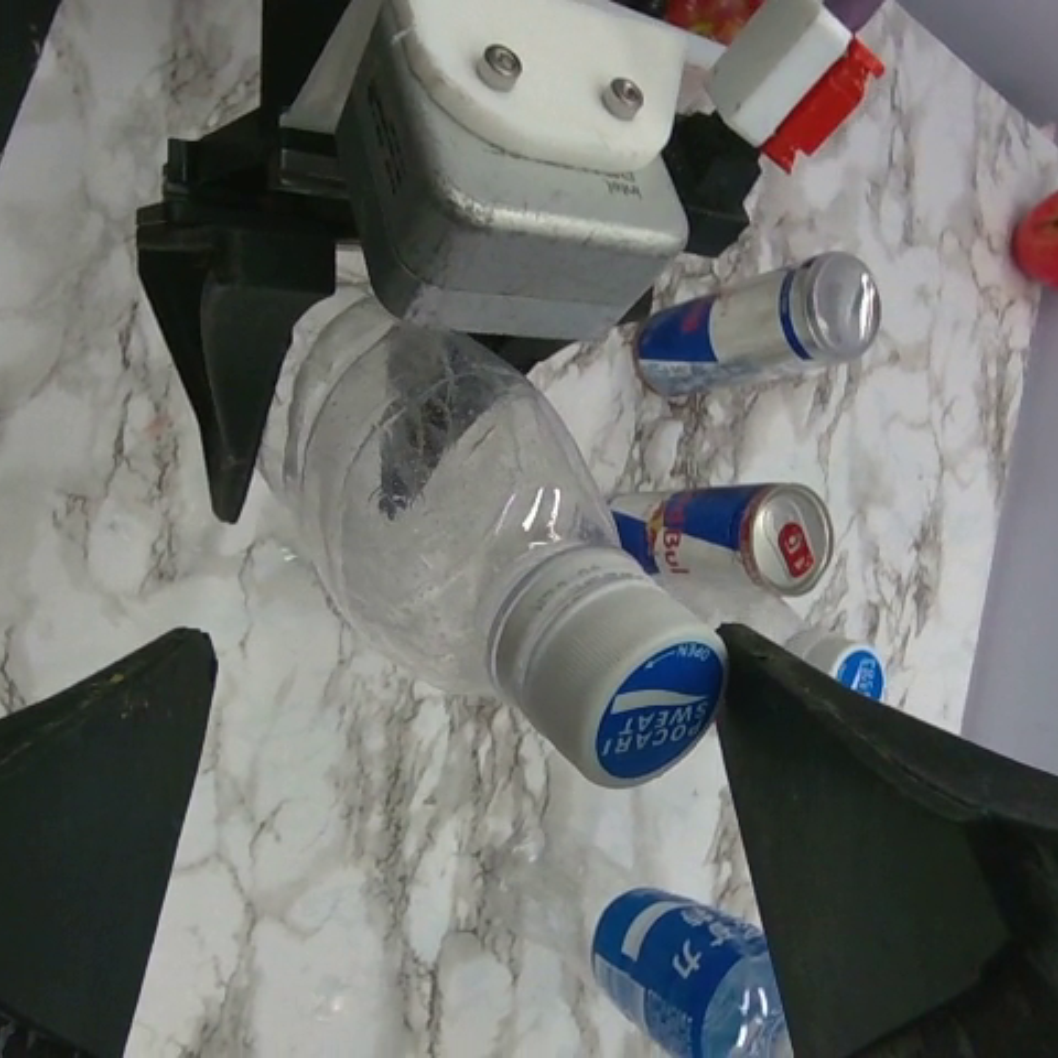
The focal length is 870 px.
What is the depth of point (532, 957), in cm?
48.1
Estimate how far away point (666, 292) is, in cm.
52.3
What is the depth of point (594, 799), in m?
0.500
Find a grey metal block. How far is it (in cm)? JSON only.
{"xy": [519, 177], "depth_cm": 11.0}
